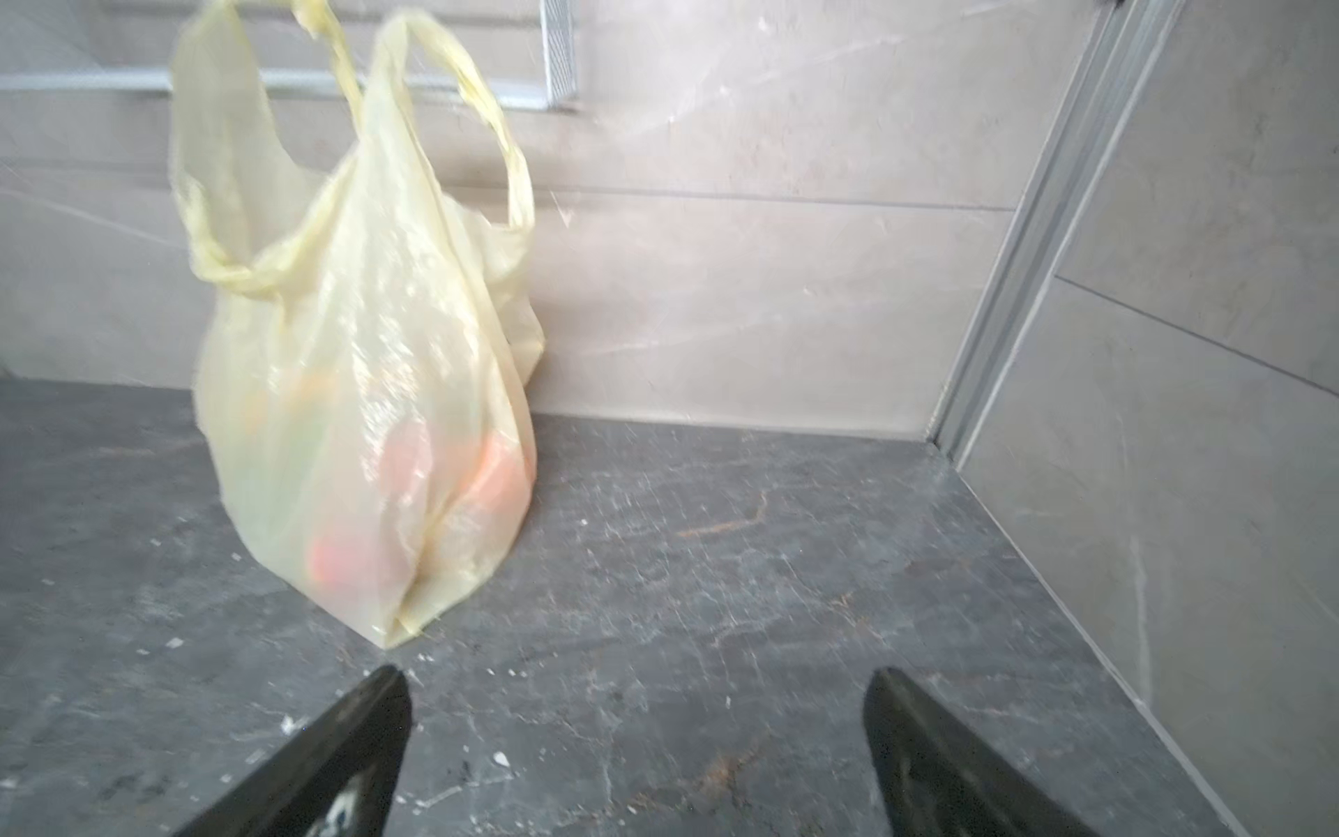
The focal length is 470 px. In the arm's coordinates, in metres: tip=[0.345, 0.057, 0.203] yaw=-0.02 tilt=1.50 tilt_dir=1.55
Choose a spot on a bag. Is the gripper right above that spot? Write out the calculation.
Bag: pixel (369, 356)
Going straight down, the gripper lands: below the image
Gap right in the image ≈ -0.172 m
Gap up in the image ≈ 0.227 m
Image right, in the arm's axes = (cos(yaw), sin(yaw)) = (cos(-0.02), sin(-0.02)) = (1.000, -0.020)
Image up, in the arm's axes = (-sin(yaw), cos(yaw)) = (0.020, 1.000)
Move = gap right × image right + gap up × image up = -0.172 × (1.000, -0.020) + 0.227 × (0.020, 1.000) = (-0.167, 0.230) m
New position = tip + move = (0.345, 0.057) + (-0.167, 0.230) = (0.178, 0.287) m
Distance to move = √((-0.167)² + 0.230²) = 0.284 m
Lined up (within 0.02 m)? 0.284 ≥ 0.02, so no
